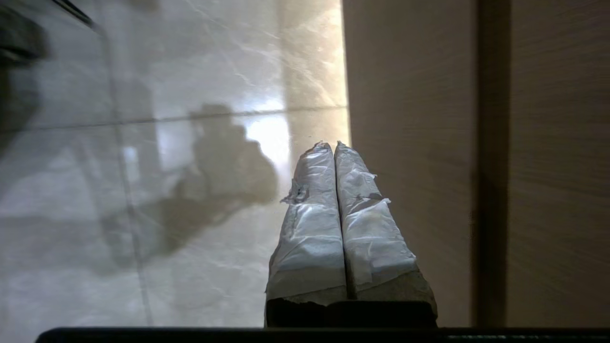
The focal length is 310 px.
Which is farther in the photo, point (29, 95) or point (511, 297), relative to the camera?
point (29, 95)

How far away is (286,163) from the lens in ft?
2.23

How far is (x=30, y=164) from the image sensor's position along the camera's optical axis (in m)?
0.58

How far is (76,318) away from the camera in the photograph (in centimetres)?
63.6

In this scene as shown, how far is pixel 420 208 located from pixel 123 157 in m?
0.58

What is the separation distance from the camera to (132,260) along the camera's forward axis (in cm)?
64.2

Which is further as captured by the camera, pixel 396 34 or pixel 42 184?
pixel 42 184

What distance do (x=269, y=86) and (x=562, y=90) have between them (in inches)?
21.83

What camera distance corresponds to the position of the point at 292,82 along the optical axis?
2.163 feet

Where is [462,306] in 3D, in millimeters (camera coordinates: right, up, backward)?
(129, -110, -251)

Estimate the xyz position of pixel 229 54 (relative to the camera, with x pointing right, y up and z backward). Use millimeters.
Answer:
(-155, 241, -628)

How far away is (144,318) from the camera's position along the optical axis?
2.174ft

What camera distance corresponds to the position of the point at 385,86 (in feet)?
1.12

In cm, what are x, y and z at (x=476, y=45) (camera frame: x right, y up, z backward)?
(11.6, 8.6, -20.7)

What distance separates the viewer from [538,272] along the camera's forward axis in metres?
0.18

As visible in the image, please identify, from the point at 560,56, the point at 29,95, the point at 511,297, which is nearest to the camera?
the point at 560,56

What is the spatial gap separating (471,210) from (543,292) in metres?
0.07

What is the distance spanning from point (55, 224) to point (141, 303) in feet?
0.77

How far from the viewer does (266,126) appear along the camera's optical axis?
2.169 feet

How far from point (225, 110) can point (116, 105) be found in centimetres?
20.8

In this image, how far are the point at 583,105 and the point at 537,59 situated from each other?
0.04 metres

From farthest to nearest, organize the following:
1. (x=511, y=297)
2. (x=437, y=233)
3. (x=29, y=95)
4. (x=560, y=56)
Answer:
(x=29, y=95)
(x=437, y=233)
(x=511, y=297)
(x=560, y=56)

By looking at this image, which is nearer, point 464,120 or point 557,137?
point 557,137
